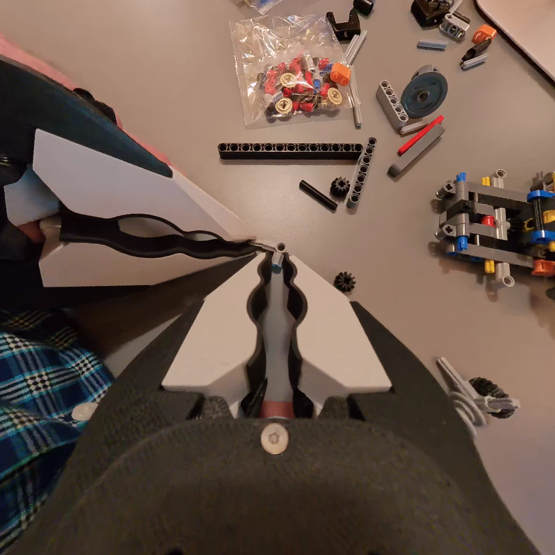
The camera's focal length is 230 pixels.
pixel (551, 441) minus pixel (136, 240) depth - 20 mm
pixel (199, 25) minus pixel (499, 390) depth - 64 mm
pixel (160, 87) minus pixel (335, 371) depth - 115 mm
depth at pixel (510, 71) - 194 mm
